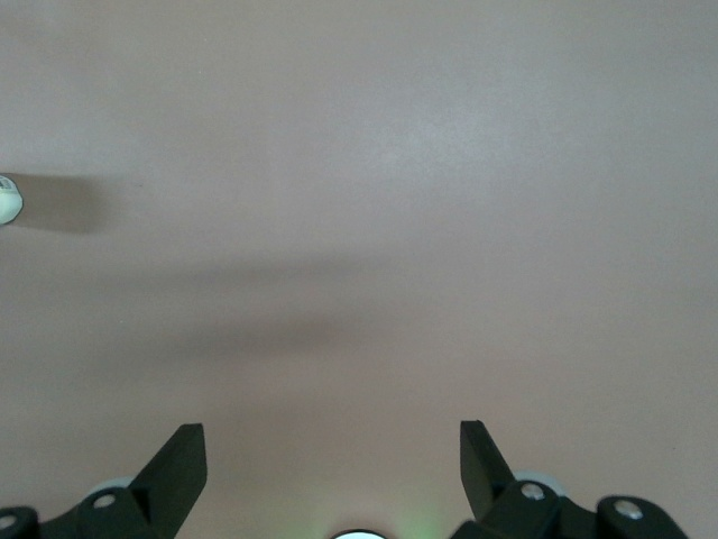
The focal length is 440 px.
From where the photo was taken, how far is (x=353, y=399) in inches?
26.27

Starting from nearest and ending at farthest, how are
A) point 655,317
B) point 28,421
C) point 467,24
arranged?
point 467,24 → point 655,317 → point 28,421

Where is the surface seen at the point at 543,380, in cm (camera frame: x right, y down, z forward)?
(27.4, 16.4, 65.2)

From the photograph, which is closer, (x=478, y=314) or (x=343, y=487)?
(x=478, y=314)

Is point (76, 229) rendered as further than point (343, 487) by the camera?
No

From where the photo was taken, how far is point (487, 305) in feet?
2.076

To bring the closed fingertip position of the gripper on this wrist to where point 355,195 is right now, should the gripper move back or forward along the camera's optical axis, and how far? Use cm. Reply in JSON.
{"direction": "forward", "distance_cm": 44.5}

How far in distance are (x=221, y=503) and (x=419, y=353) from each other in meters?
0.414

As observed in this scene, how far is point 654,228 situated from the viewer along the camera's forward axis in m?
0.604

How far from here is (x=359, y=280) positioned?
0.631 m

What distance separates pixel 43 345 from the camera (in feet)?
2.178

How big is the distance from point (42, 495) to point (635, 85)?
1.092m

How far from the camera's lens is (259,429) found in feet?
2.238

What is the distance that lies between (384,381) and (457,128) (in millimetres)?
380

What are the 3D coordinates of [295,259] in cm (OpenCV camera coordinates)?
(-9.5, -1.6, 62.8)

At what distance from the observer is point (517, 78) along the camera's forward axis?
57.2 cm

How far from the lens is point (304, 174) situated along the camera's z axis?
60.5 centimetres

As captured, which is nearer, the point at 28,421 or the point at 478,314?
the point at 478,314

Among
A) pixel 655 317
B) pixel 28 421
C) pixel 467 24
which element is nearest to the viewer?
pixel 467 24

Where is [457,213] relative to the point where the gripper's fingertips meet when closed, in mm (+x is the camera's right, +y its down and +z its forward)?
(145, -140, 445)

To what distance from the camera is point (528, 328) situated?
637 millimetres

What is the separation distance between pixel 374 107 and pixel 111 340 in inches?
20.59

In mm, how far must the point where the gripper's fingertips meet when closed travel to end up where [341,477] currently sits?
596

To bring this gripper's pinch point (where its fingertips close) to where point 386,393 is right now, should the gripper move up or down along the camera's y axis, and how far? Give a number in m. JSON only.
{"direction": "down", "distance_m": 0.127}

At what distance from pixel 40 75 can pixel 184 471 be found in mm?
682

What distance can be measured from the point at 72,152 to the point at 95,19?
0.179 metres

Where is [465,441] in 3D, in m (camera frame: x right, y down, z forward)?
(0.034, 0.056, 0.142)
